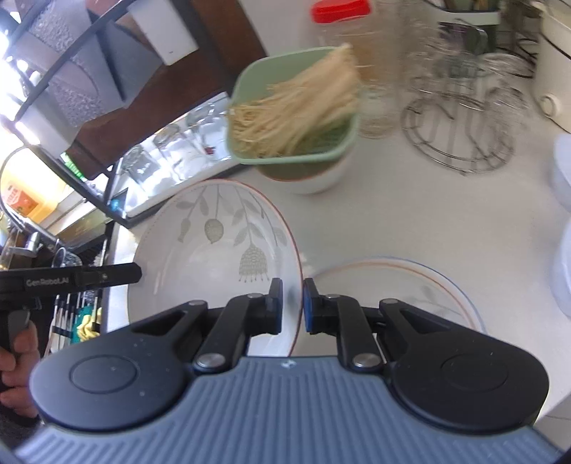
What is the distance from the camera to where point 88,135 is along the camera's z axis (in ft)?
0.94

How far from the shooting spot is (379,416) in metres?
0.04

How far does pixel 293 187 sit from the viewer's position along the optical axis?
267 mm

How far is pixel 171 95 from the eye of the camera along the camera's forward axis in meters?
0.30

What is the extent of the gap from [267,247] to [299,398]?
5.21 inches

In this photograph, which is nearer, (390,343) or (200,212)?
(390,343)

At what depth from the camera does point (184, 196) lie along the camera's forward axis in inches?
7.67

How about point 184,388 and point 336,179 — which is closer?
point 184,388

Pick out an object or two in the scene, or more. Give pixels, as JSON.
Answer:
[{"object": "bent-wire stand", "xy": [460, 135]}, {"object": "red-lidded clear jar", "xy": [342, 21]}]

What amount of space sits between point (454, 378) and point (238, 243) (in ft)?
0.54

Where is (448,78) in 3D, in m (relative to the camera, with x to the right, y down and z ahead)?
(0.204, -0.189, 0.258)

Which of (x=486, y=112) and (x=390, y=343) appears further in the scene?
(x=486, y=112)

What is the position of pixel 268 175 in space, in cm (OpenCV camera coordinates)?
(-2.2, -5.1, 26.5)

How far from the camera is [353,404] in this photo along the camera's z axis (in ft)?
0.14

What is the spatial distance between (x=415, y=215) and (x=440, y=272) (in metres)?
0.07

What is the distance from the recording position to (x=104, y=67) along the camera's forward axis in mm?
197

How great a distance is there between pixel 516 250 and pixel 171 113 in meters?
0.46

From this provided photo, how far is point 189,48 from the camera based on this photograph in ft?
0.70
